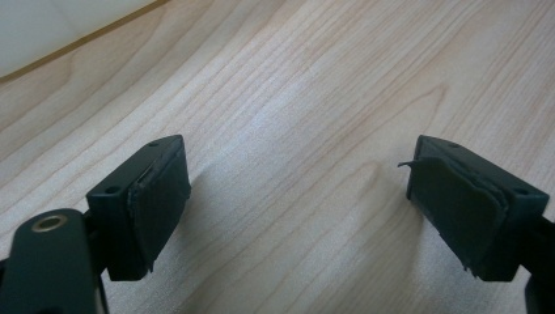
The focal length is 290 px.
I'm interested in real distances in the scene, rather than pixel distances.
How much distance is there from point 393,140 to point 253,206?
0.059 m

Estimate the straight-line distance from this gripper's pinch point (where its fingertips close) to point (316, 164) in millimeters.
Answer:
7

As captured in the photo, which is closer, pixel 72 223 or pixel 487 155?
pixel 72 223

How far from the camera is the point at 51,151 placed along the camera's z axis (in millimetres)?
108

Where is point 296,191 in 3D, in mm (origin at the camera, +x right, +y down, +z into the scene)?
(7, 12, 102)

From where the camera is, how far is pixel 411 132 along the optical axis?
112 mm

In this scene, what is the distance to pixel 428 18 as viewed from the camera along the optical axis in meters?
0.138

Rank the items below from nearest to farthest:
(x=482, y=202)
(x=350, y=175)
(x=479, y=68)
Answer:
(x=482, y=202) < (x=350, y=175) < (x=479, y=68)

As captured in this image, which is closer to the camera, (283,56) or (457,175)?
(457,175)

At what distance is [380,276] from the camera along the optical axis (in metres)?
0.091

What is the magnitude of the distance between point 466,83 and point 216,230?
120 millimetres

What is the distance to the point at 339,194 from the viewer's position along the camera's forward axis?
10.2 centimetres

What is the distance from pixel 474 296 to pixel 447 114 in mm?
67

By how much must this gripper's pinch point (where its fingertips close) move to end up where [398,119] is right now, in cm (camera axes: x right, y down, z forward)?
(3.9, -1.7, 0.3)

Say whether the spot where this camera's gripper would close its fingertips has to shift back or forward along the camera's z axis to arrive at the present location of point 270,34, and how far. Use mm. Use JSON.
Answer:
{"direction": "forward", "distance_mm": 22}

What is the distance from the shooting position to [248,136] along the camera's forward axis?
0.364ft

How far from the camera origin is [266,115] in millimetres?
115

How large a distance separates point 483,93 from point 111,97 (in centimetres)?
15.7

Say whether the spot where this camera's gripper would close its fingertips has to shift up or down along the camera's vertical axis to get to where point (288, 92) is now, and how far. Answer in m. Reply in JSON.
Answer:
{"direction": "up", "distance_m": 0.029}

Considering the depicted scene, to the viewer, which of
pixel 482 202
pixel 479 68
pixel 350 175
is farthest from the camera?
pixel 479 68

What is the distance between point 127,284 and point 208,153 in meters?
0.051

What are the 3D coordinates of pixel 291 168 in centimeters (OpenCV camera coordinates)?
(0.5, 0.4, 10.6)

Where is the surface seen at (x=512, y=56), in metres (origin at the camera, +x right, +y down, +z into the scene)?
(0.107, -0.046, 0.128)

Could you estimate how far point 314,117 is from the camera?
0.376 feet

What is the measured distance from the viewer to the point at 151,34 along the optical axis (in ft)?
0.437

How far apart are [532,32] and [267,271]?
16.3cm

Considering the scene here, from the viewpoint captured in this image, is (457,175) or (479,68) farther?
(479,68)
